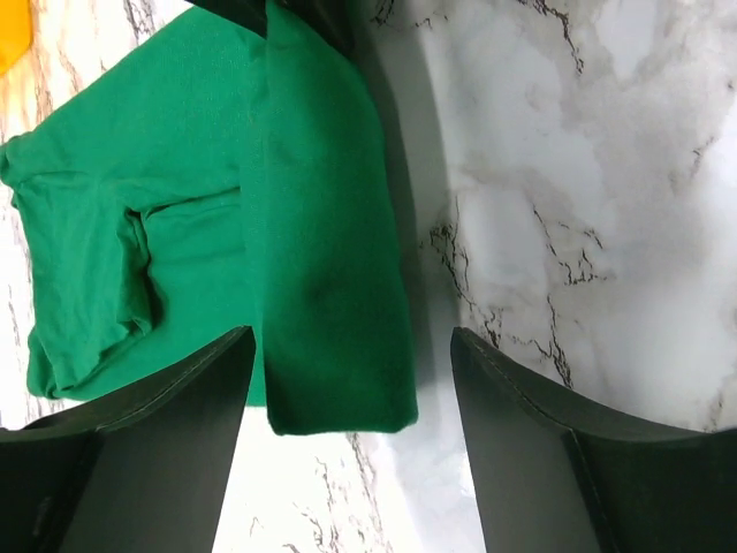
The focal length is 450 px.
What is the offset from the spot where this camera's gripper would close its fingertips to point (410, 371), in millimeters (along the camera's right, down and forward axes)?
(19, 11, 1)

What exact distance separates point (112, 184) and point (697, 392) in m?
0.303

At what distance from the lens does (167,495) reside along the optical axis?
87 mm

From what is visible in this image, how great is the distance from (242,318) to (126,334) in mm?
108

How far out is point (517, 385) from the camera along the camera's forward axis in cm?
9.5

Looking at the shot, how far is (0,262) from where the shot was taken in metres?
0.484

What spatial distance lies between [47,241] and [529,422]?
1.363ft

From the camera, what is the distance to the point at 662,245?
12.2 cm

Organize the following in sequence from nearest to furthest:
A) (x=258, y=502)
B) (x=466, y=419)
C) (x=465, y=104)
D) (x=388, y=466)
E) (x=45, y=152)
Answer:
1. (x=466, y=419)
2. (x=465, y=104)
3. (x=388, y=466)
4. (x=258, y=502)
5. (x=45, y=152)

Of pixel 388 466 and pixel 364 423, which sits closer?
pixel 364 423

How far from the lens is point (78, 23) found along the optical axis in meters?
0.327

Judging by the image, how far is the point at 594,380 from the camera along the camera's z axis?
13.5 centimetres

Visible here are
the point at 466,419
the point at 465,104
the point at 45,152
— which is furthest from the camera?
the point at 45,152

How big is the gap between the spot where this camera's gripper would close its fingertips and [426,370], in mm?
37

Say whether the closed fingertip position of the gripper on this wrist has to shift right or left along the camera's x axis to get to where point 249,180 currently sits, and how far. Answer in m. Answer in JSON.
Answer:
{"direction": "left", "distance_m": 0.042}

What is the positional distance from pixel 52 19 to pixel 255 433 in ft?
1.201

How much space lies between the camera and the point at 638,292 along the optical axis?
0.127m

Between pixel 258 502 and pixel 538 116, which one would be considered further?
pixel 258 502

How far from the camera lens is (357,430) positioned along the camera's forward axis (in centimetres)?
14.1

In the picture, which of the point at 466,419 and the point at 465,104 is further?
the point at 465,104

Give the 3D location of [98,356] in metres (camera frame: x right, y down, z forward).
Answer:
(-0.191, 0.052, 0.312)

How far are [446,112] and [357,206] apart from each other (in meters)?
0.052

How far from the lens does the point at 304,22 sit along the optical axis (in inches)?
5.46

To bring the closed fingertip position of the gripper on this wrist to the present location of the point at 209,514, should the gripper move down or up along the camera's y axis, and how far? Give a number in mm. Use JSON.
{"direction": "down", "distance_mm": 38}

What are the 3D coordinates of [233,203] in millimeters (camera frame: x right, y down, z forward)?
(-68, -39, 221)

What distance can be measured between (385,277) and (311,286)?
2.4cm

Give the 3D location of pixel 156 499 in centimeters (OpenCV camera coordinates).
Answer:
(-4.0, 4.0, 8.3)
